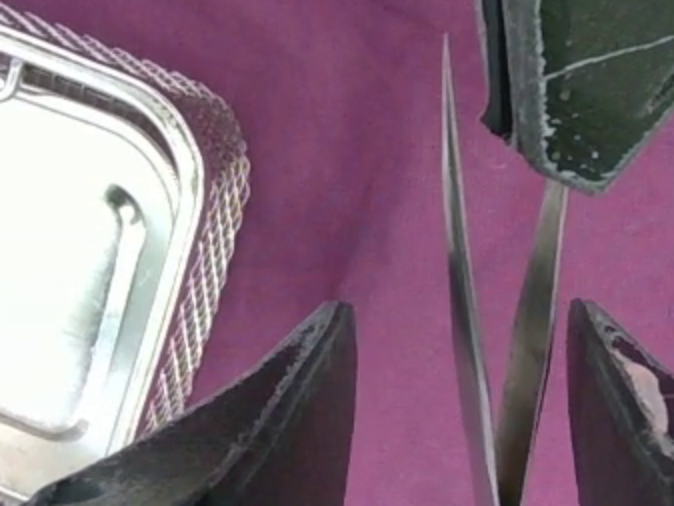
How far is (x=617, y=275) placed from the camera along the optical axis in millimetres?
257

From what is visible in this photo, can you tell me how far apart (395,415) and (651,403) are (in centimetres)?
19.6

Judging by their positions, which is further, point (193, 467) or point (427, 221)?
point (427, 221)

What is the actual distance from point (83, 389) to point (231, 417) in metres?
0.225

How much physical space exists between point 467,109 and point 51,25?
0.435 feet

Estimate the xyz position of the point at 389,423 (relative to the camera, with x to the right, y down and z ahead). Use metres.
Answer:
(0.018, 0.056, 0.287)

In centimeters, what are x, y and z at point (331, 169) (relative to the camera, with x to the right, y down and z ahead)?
(-0.1, -2.6, 27.3)

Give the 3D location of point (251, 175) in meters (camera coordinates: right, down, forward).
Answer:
(-0.026, -0.025, 0.281)

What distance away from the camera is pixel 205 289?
261mm

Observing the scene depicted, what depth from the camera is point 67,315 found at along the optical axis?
0.999ft

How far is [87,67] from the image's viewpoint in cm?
21.6

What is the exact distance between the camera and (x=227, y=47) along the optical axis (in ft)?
0.899

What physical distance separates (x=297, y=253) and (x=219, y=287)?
2.7cm

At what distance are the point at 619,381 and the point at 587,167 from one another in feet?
0.085

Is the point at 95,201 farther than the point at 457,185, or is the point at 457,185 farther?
the point at 95,201

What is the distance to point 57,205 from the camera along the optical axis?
29.6 cm

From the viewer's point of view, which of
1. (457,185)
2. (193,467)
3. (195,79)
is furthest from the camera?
(195,79)

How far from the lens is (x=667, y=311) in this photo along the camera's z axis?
255 mm

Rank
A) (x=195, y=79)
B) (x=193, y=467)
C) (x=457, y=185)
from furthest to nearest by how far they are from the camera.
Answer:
(x=195, y=79)
(x=457, y=185)
(x=193, y=467)

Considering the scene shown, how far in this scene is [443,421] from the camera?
282mm

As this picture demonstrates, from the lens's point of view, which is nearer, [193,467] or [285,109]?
[193,467]

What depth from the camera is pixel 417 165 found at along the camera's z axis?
265mm

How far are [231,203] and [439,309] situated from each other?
7.2 cm
